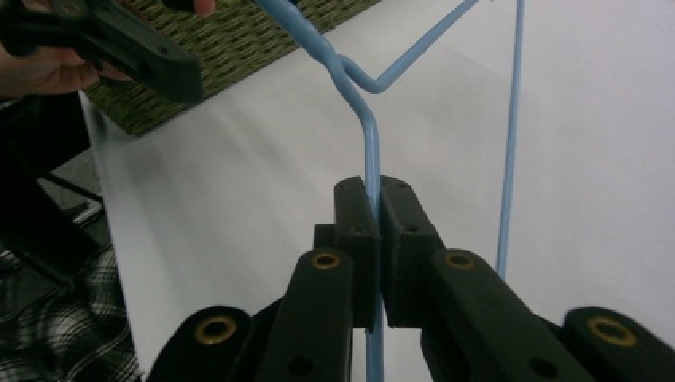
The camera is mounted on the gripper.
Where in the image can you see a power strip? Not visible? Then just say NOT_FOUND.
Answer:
NOT_FOUND
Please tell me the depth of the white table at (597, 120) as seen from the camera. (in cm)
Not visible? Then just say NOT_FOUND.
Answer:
I'd estimate 24.6 cm.
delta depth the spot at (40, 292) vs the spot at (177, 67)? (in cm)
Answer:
103.2 cm.
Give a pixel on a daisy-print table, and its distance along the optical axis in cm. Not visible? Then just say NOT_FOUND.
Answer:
NOT_FOUND
